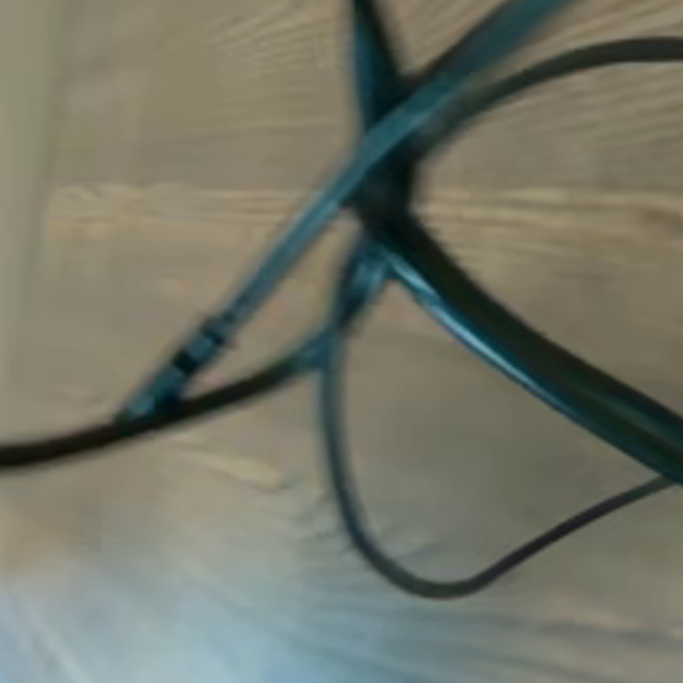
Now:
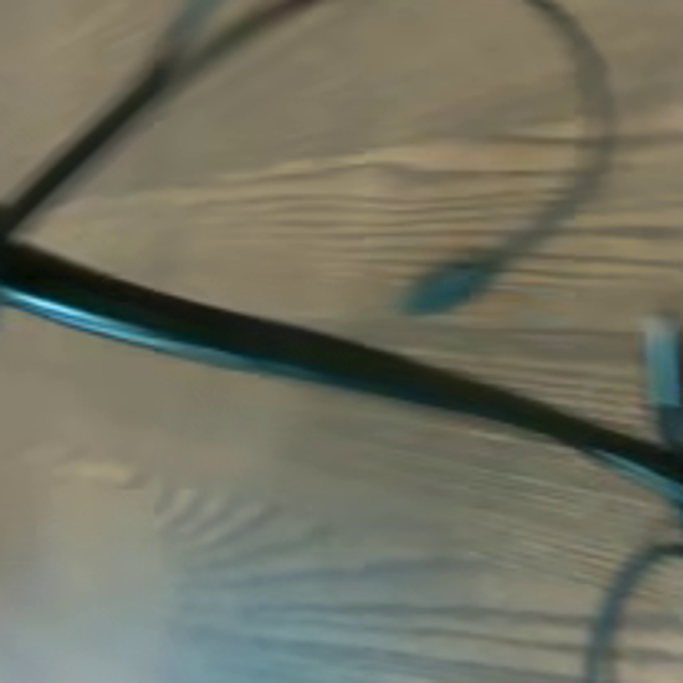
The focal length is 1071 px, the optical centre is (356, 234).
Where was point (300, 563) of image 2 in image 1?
[468, 605]
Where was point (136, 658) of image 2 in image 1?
[248, 666]
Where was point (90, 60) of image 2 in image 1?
[301, 52]
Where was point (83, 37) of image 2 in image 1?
[297, 28]
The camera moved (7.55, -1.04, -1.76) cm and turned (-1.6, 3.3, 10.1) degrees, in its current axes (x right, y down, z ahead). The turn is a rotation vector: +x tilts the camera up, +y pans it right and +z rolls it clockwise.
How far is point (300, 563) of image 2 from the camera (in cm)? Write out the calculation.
Same point in image 1: (468, 605)
Lens distortion: small
With the camera's turn undone = (468, 605) rotated by (1.6, -3.3, -10.1) degrees = (465, 550)
Disparity in x = 465 - 300 = 165 px
Pixels from centre = 465 - 356 = 109 px
Depth = (focal length * move right - pixels from centre * move ahead) / disparity = (1071 * 7.55 - 109 * (-1.76)) / 165 = (8086.05 - (-191.84)) / 165 = 8277.89 / 165 = 50.2 cm
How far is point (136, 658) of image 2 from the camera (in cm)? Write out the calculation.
Same point in image 1: (248, 666)
Lens distortion: small
With the camera's turn undone = (248, 666) rotated by (1.6, -3.3, -10.1) degrees = (262, 651)
Disparity in x = 262 - 136 = 126 px
Pixels from centre = 262 - 356 = -94 px
Depth = (focal length * move right - pixels from centre * move ahead) / disparity = (1071 * 7.55 - (-94) * (-1.76)) / 126 = (8086.05 - 165.44) / 126 = 7920.61 / 126 = 62.9 cm
